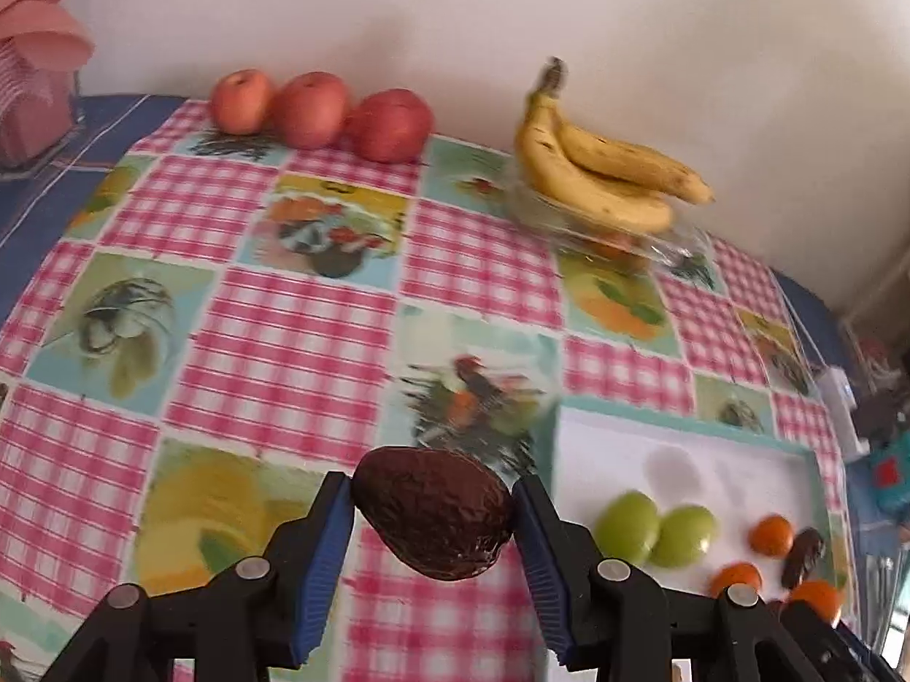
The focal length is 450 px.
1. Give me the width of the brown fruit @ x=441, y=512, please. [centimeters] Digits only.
4.2
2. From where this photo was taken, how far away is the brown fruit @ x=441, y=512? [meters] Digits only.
0.102
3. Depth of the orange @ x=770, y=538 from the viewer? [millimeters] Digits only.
241
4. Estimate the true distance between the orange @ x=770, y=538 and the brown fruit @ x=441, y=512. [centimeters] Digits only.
30.1
